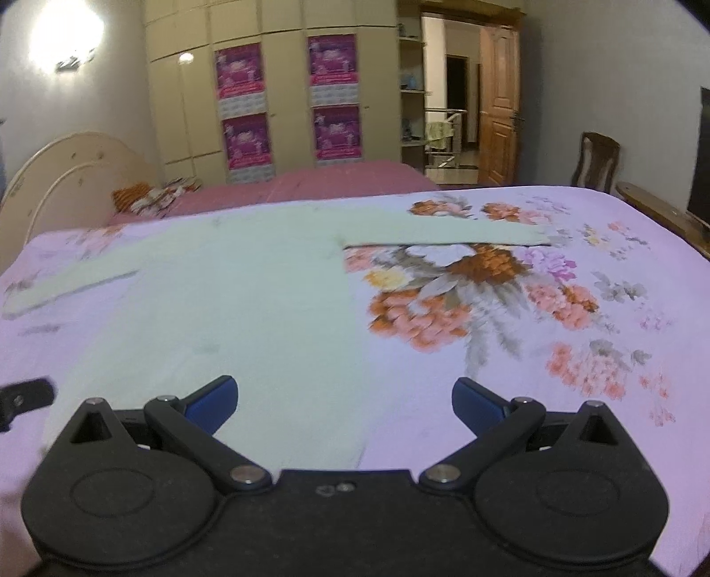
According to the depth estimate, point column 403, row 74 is 2.32 m from the camera.
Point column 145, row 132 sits 1.88 m from the camera.
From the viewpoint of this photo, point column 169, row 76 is 1.81 m away.
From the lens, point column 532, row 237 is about 0.54 m away.
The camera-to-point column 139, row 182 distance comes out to 1.82 m.
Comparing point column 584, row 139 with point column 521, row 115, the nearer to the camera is point column 584, row 139.
